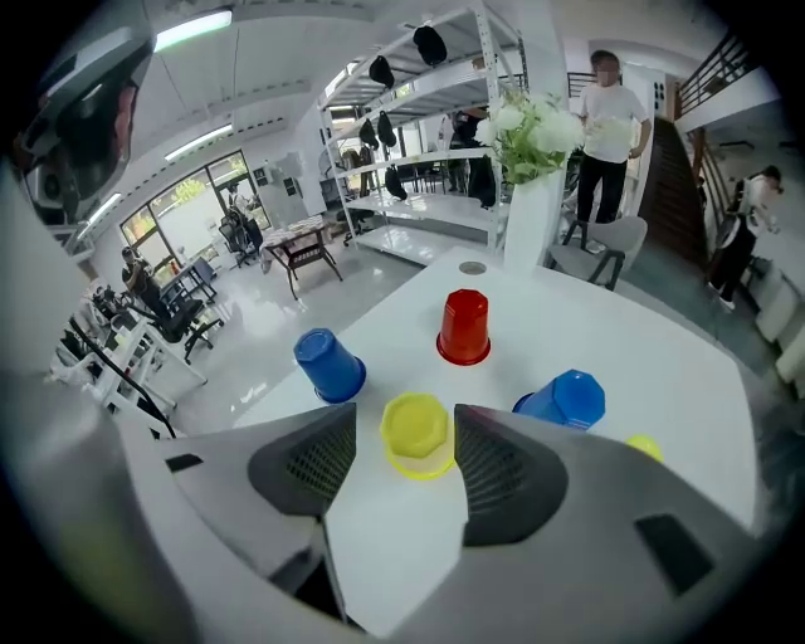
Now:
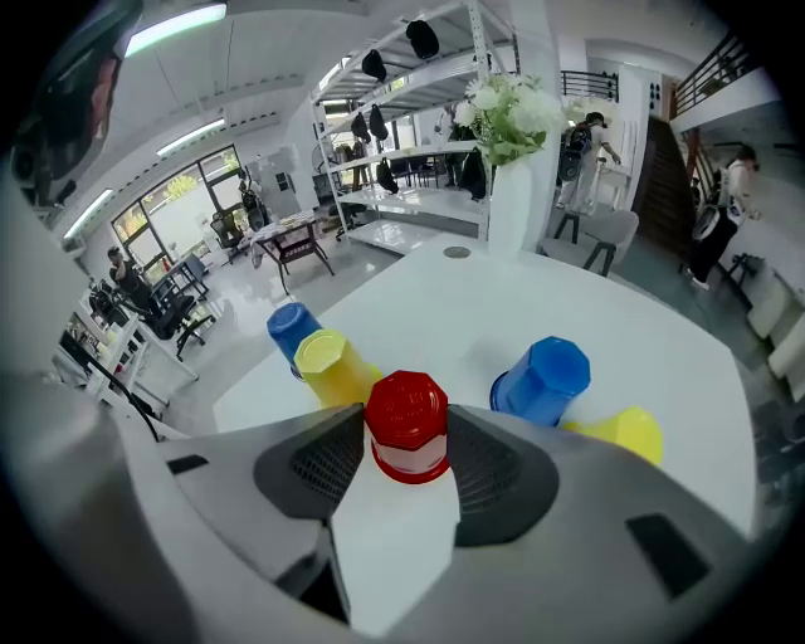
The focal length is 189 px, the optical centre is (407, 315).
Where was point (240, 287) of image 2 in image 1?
[249, 291]
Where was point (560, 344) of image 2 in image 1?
[580, 377]
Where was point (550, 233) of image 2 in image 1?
[558, 239]
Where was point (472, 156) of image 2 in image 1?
[481, 163]
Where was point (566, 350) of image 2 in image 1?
[585, 383]
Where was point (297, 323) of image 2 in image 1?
[327, 352]
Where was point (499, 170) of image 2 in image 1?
[518, 188]
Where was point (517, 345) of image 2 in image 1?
[535, 367]
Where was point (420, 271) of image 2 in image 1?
[437, 287]
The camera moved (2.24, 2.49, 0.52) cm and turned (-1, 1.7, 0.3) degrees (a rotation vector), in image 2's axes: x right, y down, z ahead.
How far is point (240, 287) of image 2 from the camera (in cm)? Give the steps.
Match in image 1: (249, 291)
Lens distortion: too large to triangulate
Depth ≈ 225.4 cm
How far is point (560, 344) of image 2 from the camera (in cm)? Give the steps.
Match in image 1: (580, 377)
Lens distortion: too large to triangulate
Depth ≈ 11.5 cm
